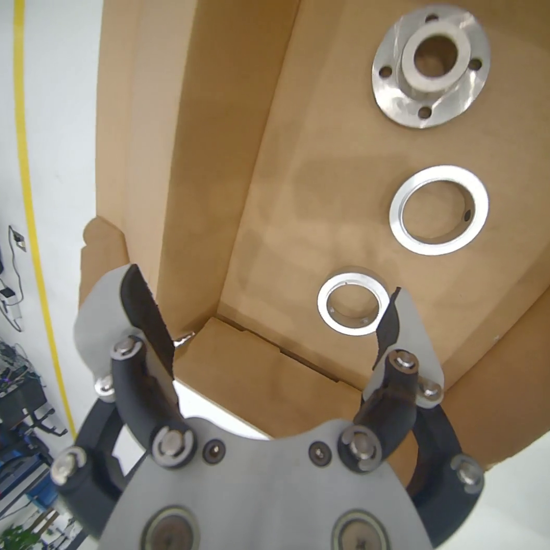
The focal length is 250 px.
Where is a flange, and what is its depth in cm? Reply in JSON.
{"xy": [412, 98], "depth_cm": 12.1}
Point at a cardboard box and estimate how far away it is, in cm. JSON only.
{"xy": [252, 166], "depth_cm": 17.4}
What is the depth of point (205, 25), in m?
0.10
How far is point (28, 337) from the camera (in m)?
2.15
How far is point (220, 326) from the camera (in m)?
0.23
